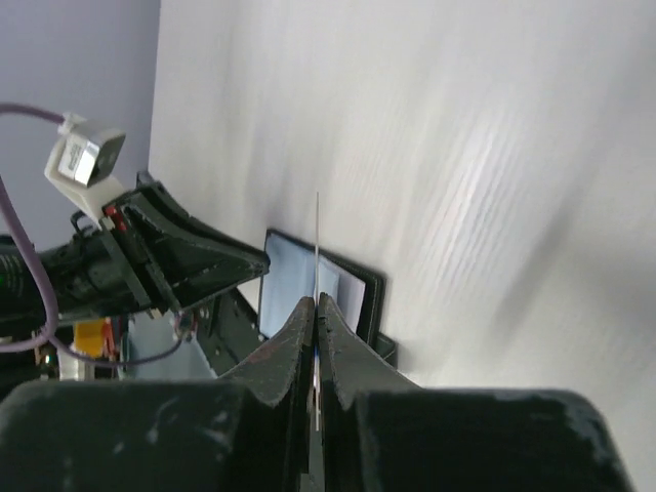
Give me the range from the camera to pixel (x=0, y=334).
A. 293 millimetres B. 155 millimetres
A

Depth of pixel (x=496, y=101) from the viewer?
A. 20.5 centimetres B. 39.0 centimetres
A

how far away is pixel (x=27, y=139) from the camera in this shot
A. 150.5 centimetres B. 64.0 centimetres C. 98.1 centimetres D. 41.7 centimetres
B

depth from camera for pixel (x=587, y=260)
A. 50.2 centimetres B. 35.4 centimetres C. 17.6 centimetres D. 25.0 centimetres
C

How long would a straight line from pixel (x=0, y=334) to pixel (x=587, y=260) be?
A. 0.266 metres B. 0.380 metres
B

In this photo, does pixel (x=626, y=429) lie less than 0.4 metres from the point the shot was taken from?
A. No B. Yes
B

